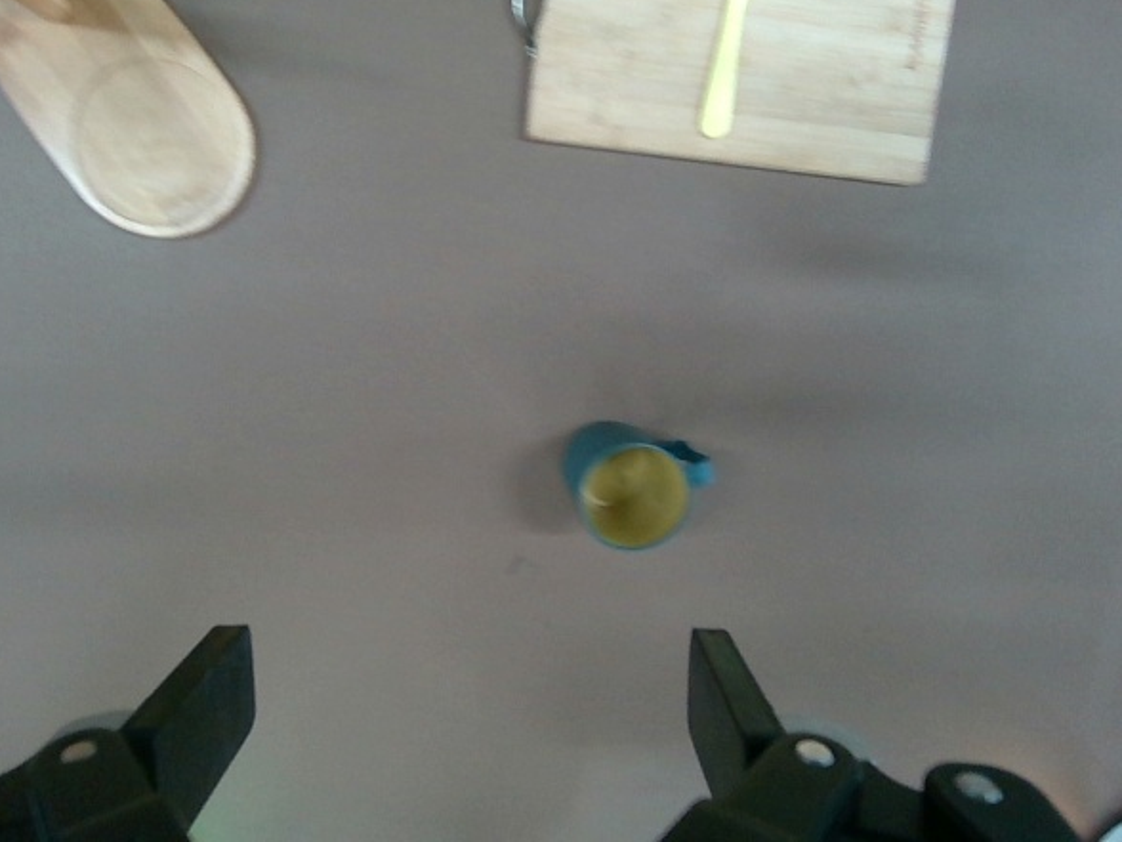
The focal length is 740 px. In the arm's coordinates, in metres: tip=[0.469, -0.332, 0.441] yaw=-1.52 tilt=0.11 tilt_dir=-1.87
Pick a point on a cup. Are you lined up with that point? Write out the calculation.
Cup: at (632, 489)
Where the gripper would land: (446, 399)
Error right in the picture ≈ 0.144 m
Error up in the picture ≈ -0.070 m
Picture right, in the arm's axes = (cos(yaw), sin(yaw)) = (cos(-1.52), sin(-1.52)) = (0.051, -0.999)
Picture up, in the arm's axes = (-sin(yaw), cos(yaw)) = (0.999, 0.051)
Move = error right · picture right + error up · picture up = 0.144 · (0.051, -0.999) + (-0.070) · (0.999, 0.051) = (-0.063, -0.147) m
Goal = tip + move = (0.469, -0.332) + (-0.063, -0.147) = (0.406, -0.479) m
Length of the move = √((-0.063)² + (-0.147)²) = 0.160 m
Lined up (within 0.02 m)? 0.160 ≥ 0.02, so no
